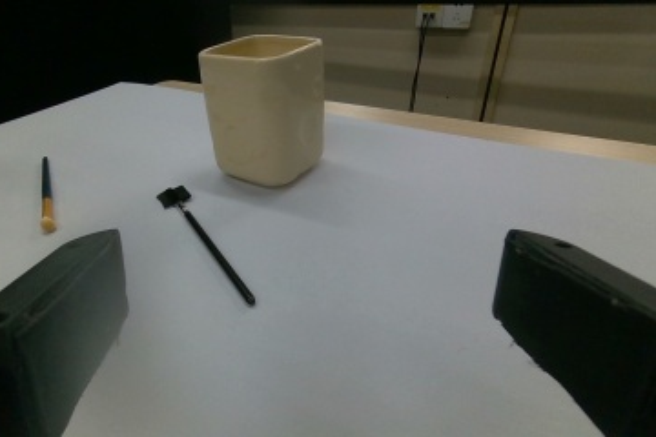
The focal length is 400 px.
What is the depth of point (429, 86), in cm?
143.4
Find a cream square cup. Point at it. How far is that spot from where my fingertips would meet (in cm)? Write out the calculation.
Where the fingertips would meet: pixel (305, 240), depth ~ 11.2 cm
Cream square cup: pixel (263, 108), depth ~ 29.9 cm
Ahead = object depth - fingertip depth = 29.9 - 11.2 = 18.7 cm
Right of the fingertips ~ -1.7 cm
Down from the fingertips ~ -8.9 cm
Distance = sqrt(ahead**2 + right**2 + down**2) = sqrt(18.7**2 + (-1.7)**2 + (-8.9)**2) = 20.8 cm
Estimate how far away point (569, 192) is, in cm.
30.7
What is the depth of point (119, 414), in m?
0.18
